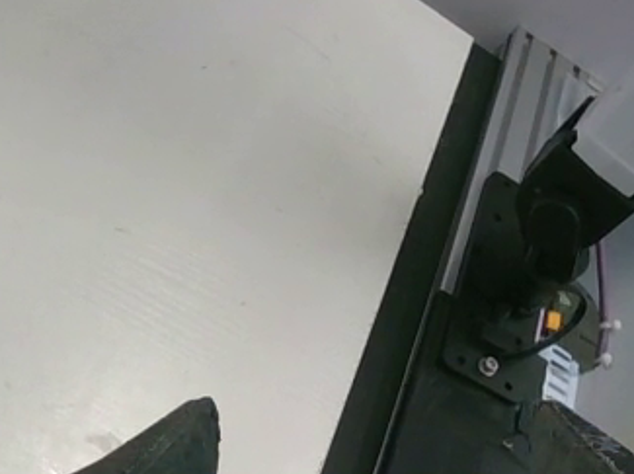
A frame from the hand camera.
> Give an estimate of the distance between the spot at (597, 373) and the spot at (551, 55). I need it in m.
0.348m.
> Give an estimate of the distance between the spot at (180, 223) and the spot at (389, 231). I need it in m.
0.155m.
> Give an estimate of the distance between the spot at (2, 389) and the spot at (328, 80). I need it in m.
0.342m.
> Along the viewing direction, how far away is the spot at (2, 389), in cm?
39.4cm.
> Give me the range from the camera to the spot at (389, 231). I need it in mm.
562mm.
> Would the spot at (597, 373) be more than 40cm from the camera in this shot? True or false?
True.
